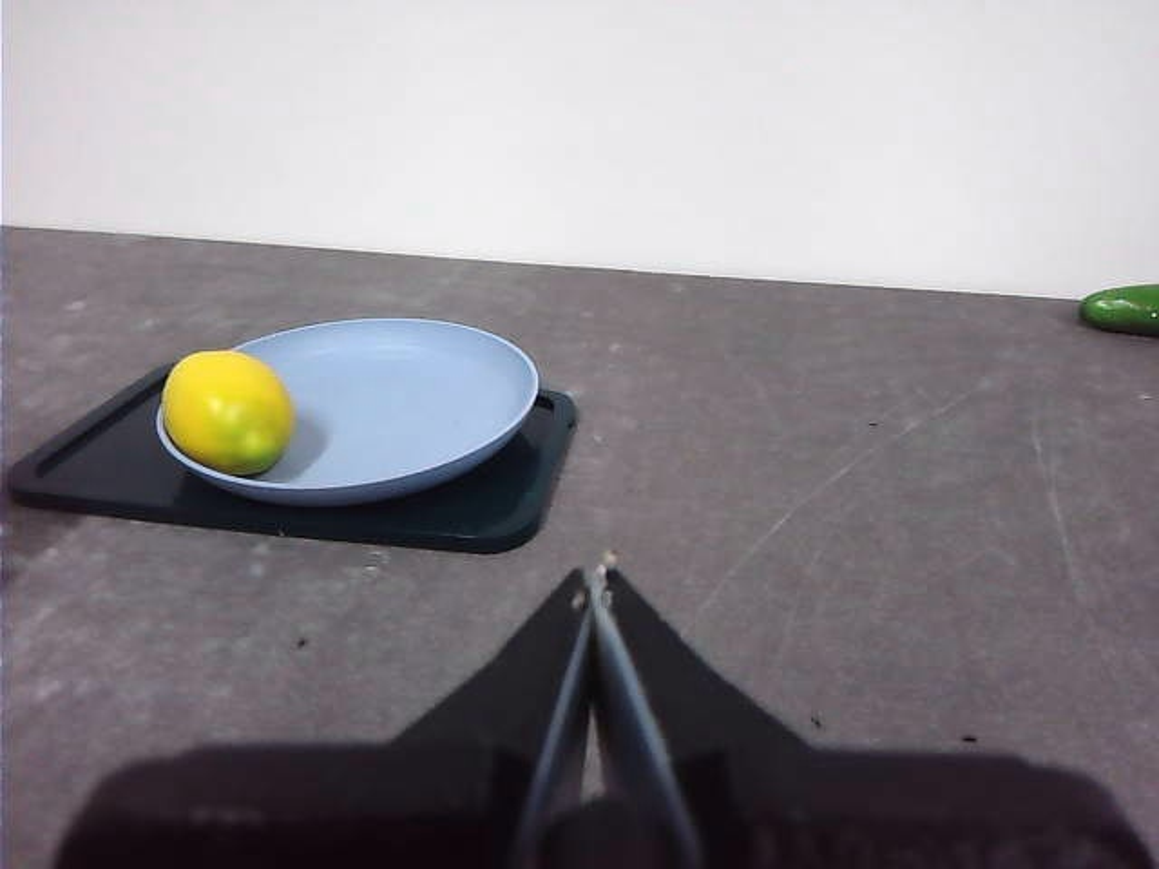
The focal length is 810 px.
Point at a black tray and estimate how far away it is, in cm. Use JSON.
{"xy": [491, 506], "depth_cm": 40.1}
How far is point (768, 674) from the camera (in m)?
0.315
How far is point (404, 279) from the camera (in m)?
0.730
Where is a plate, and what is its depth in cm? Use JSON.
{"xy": [408, 408], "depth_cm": 48.0}
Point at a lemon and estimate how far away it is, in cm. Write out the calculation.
Pixel: (227, 411)
Opposite edges: (165, 384), (290, 437)
Span in pixels = √((290 - 165)² + (437 - 384)²) = 136 px
True span ≈ 6.4 cm
Depth = focal length × true span / span in pixels = 810 × 6.4 / 136 = 38.1 cm
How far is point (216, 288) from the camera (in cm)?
68.7
